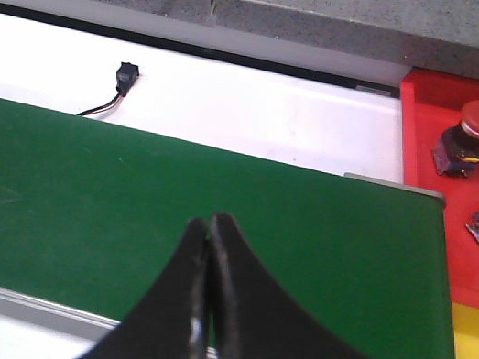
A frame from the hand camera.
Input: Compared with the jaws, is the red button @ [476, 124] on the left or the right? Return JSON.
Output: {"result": "right"}
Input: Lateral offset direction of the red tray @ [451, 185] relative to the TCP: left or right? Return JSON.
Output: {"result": "right"}
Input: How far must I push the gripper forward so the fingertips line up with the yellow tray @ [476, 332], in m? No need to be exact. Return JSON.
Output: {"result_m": 0.18}
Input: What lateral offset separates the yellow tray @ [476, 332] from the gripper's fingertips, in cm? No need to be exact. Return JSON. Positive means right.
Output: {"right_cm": 20}
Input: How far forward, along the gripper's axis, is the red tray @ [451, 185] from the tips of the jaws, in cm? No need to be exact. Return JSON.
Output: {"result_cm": 29}
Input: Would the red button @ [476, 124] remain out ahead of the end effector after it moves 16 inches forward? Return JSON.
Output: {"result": false}
